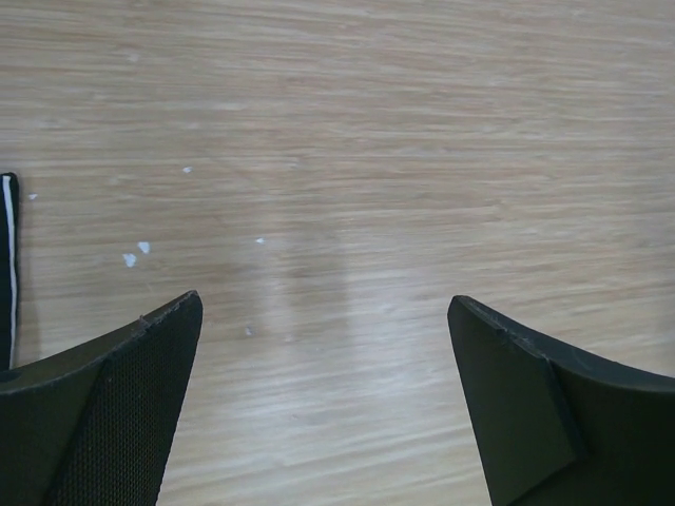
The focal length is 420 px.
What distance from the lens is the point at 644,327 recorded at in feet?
1.086

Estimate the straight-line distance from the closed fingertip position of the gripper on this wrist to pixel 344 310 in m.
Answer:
0.117

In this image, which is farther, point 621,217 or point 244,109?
point 621,217

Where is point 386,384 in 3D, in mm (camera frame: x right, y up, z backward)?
(31, -84, -269)

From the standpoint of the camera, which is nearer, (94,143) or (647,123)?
(94,143)

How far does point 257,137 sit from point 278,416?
171 mm

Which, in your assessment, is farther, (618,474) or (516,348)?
(516,348)

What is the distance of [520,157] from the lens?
30.8 cm

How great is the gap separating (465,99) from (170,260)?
23.0 centimetres

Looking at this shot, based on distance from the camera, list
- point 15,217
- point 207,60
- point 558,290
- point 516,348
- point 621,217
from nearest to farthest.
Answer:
point 516,348, point 15,217, point 207,60, point 558,290, point 621,217

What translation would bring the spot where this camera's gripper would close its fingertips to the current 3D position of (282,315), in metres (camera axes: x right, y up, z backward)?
(-0.031, -0.019, -0.104)

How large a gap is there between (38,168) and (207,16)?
0.133 meters

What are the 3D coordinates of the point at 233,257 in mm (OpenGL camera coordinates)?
(-63, -1, -248)

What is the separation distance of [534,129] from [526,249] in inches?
3.66

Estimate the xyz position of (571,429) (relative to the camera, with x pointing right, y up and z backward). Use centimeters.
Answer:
(4.4, -3.3, -7.7)

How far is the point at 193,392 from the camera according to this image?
9.33 inches

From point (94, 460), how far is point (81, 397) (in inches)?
0.57

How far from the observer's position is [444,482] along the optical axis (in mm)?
276

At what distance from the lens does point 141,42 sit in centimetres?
24.1

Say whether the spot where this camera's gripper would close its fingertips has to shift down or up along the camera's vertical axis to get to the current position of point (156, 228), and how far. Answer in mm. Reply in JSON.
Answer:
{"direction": "up", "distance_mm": 34}

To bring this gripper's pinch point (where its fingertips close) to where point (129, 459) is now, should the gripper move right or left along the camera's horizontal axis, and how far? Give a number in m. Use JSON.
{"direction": "left", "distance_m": 0.046}

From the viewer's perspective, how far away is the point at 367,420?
10.40 inches

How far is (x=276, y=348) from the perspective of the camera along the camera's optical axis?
9.91 inches

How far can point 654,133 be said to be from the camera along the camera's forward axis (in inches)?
13.65

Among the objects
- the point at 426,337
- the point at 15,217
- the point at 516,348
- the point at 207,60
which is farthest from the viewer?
the point at 426,337

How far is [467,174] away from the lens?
29.5 centimetres

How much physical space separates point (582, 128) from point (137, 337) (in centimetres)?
35.3
